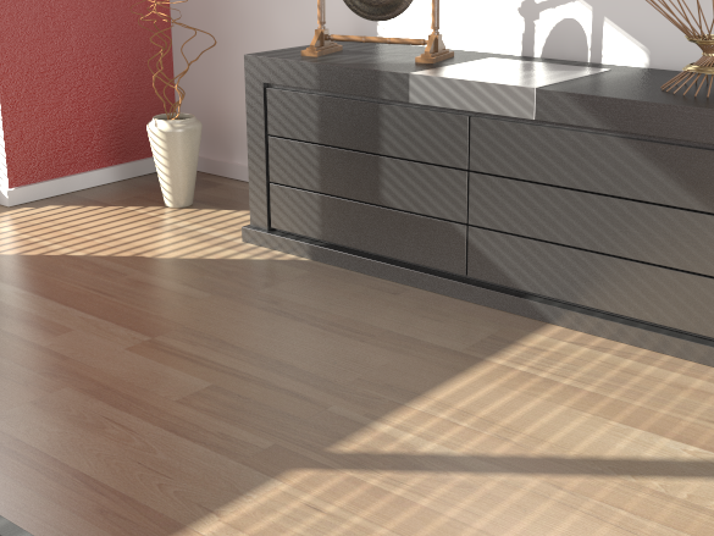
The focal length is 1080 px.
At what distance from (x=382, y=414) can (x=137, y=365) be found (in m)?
0.64

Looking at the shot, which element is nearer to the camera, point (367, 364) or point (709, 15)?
point (367, 364)

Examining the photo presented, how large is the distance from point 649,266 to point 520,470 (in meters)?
0.75

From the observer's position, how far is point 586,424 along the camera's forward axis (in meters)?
2.28

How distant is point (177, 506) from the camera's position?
6.56ft

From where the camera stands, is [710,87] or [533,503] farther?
[710,87]

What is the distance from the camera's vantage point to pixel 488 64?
3088 millimetres

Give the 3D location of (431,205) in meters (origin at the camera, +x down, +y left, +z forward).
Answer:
(-0.17, -0.21, 3.00)

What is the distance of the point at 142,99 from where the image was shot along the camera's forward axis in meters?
4.33

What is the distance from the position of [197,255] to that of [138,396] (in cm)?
101

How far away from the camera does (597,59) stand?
317 cm

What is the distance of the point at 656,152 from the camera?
2.52 metres

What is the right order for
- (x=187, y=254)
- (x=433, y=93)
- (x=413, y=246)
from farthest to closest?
(x=187, y=254) > (x=413, y=246) > (x=433, y=93)

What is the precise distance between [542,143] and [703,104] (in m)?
0.42

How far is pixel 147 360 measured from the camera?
8.61 feet

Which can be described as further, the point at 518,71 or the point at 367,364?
the point at 518,71

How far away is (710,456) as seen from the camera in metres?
2.15

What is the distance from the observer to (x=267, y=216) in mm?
3451

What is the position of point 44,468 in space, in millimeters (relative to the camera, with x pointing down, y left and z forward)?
(388, 607, 2140)

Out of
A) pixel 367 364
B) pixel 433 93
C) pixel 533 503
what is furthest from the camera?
pixel 433 93

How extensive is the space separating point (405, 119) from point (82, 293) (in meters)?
1.03

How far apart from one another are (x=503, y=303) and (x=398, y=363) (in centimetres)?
45

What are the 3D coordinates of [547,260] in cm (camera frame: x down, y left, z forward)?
(-2, -49, 280)
